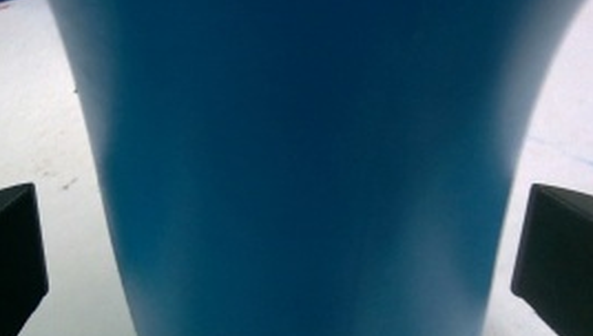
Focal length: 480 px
So how far away from us is the surface at (69, 140) in this picture?
(A) 35.0 cm
(B) 21.7 cm
(B) 21.7 cm
So how far away from us is the surface at (1, 124) in this picture?
(A) 13.6 cm
(B) 22.6 cm
(B) 22.6 cm
So how far away from us is the surface at (45, 175) in this picture?
(A) 6.8 cm
(B) 4.0 cm
(C) 11.6 cm
(D) 19.8 cm
(D) 19.8 cm
